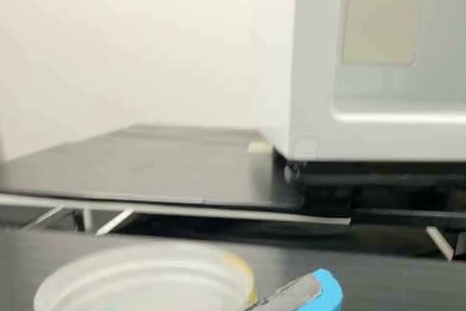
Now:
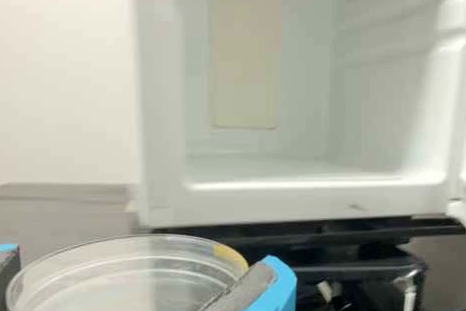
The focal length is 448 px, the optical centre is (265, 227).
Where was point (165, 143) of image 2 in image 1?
[317, 70]
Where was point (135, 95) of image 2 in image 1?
[293, 18]
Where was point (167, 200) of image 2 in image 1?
[313, 132]
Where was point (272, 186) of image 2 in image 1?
[424, 122]
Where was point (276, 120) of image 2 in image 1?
[414, 55]
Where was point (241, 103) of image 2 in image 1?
[378, 36]
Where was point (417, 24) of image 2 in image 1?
out of view
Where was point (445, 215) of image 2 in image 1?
out of view
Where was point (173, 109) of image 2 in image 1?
[330, 33]
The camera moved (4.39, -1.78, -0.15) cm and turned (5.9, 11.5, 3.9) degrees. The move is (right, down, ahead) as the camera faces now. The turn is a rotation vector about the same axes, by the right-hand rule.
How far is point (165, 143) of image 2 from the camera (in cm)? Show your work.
Same point in image 1: (317, 70)
Lens distortion: small
Without the rotation = (317, 70) rotated by (-5.9, -11.5, -3.9) degrees = (218, 120)
Shift in x = 218 − 165 = 53 px
Pixels from centre = 218 − 265 = -47 px
Depth = (focal length × move right − pixels from centre × move ahead) / shift = (448 × 4.39 − (-47) × (-0.15)) / 53 = (1966.72 − 7.05) / 53 = 1959.67 / 53 = 37.0 cm
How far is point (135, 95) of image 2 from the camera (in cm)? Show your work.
Same point in image 1: (293, 18)
Lens distortion: small
Without the rotation = (293, 18) rotated by (-5.9, -11.5, -3.9) degrees = (191, 72)
Shift in x = 191 − 135 = 56 px
Pixels from centre = 191 − 265 = -74 px
Depth = (focal length × move right − pixels from centre × move ahead) / shift = (448 × 4.39 − (-74) × (-0.15)) / 56 = (1966.72 − 11.1) / 56 = 1955.62 / 56 = 34.9 cm
